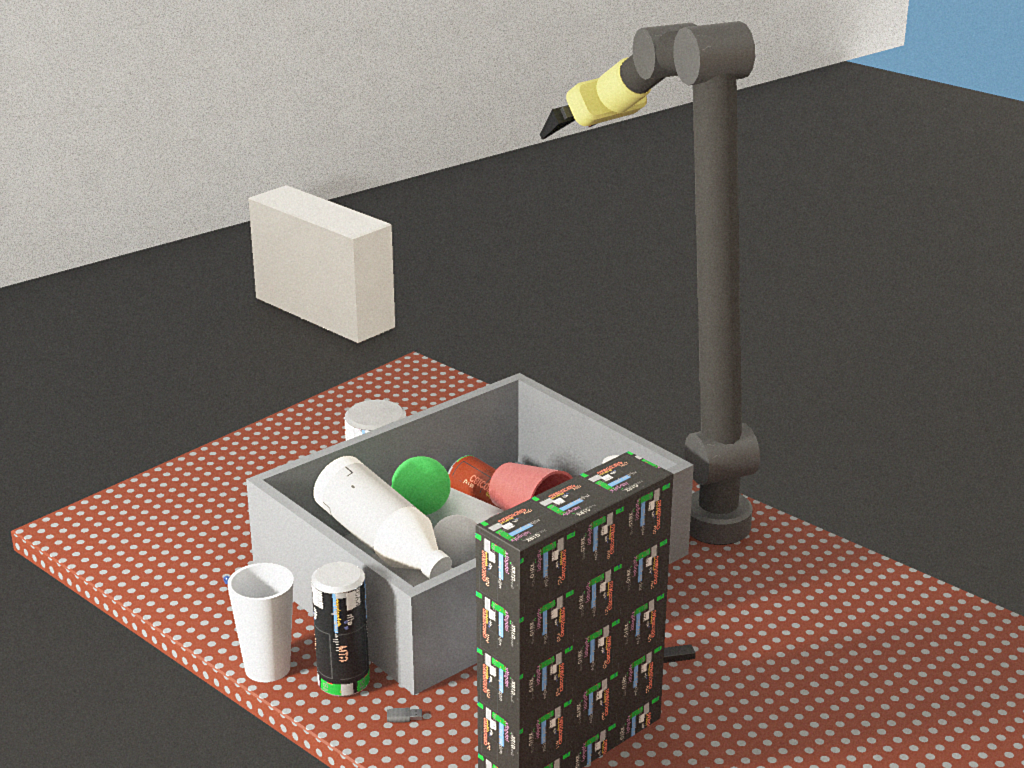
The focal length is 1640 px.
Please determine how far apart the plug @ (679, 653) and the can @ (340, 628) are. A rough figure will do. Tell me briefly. Somewhere around 0.4m.
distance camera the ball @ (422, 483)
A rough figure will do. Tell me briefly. About 1.8m from the camera.
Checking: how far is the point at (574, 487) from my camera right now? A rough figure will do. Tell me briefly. Close to 1.5m.
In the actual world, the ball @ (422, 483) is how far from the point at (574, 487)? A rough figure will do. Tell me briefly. Looks like 0.4m.
